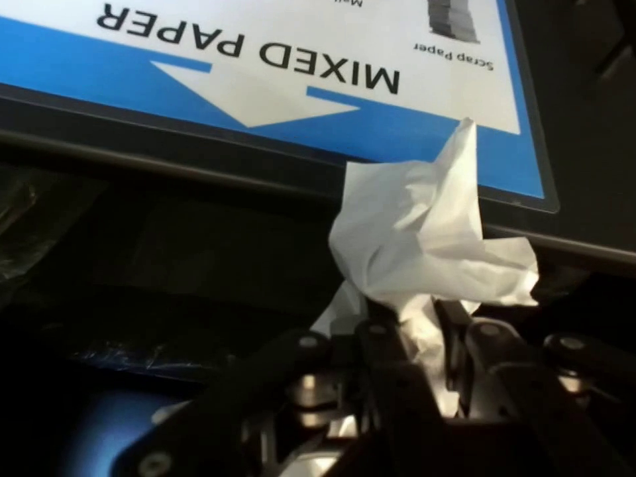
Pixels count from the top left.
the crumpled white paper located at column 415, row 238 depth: 151 mm.
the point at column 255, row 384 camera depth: 103 mm.
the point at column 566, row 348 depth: 118 mm.
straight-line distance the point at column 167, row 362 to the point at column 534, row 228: 430 mm.
